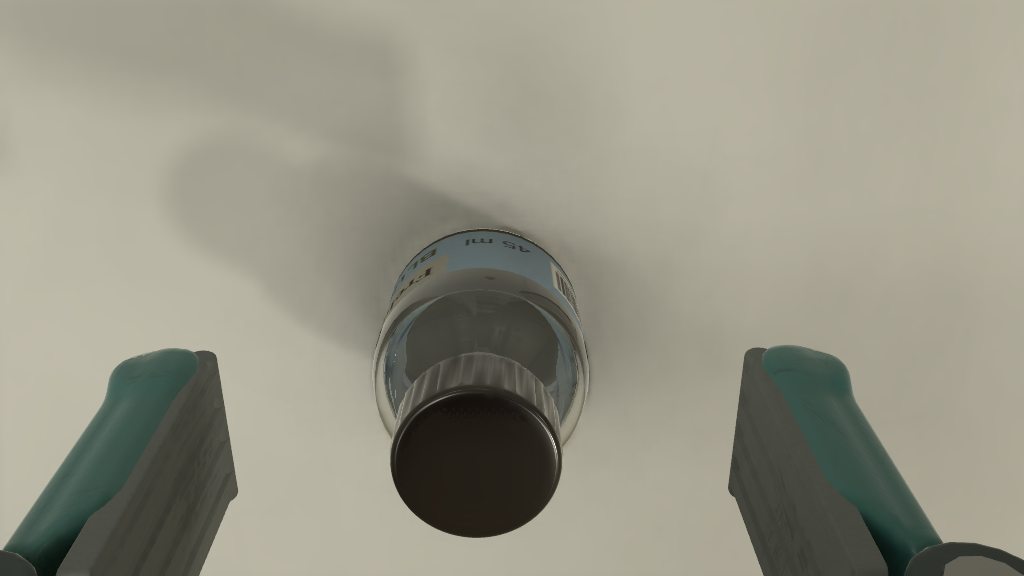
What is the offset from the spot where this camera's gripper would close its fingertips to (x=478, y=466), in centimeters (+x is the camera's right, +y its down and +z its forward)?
(-0.1, 0.6, 2.3)

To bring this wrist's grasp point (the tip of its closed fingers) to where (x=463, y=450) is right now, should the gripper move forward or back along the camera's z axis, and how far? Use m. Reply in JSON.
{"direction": "forward", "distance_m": 0.022}

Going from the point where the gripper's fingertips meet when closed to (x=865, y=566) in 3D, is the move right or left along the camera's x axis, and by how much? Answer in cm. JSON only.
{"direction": "right", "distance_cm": 4.0}

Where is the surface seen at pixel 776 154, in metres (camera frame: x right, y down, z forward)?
(0.057, -0.029, 0.211)

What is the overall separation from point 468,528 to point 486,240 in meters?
0.065

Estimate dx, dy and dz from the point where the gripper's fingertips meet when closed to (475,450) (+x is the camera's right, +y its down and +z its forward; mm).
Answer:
(-2, 3, 22)

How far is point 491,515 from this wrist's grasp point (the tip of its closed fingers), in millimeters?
29

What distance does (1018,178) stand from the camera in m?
0.213

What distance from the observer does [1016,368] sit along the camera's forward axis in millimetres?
228

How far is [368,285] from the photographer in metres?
0.220

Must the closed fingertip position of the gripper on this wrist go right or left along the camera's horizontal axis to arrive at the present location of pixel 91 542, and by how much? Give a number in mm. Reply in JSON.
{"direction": "left", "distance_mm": 39}

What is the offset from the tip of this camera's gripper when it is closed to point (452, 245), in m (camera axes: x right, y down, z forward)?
(-0.008, -0.032, 0.068)

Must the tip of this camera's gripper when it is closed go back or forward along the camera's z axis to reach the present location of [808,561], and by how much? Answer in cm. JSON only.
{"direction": "back", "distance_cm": 2.5}

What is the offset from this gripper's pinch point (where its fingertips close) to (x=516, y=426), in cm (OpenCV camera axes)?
(0.5, -0.1, 2.0)

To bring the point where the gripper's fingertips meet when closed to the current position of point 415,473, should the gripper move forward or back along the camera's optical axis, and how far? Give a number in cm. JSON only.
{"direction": "forward", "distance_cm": 2.3}

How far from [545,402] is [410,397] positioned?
0.073ft

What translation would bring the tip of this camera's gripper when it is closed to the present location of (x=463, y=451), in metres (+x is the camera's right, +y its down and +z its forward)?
(-0.004, 0.003, 0.022)

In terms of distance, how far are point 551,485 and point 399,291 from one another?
5.7 cm

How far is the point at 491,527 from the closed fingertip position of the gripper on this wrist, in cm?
3.1

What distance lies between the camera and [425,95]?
0.206 meters
